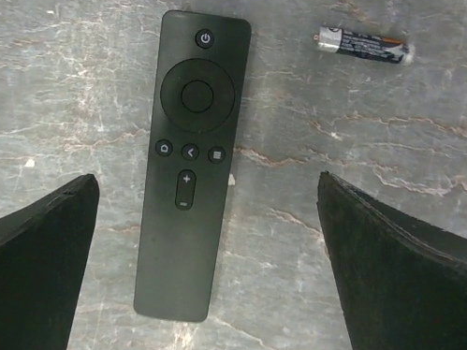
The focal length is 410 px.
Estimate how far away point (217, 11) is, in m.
0.179
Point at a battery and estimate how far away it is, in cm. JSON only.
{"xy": [382, 49], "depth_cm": 17.2}
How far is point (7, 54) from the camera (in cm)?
18.6
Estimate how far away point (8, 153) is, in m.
0.198
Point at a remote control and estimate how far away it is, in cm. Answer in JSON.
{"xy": [202, 55], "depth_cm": 17.1}
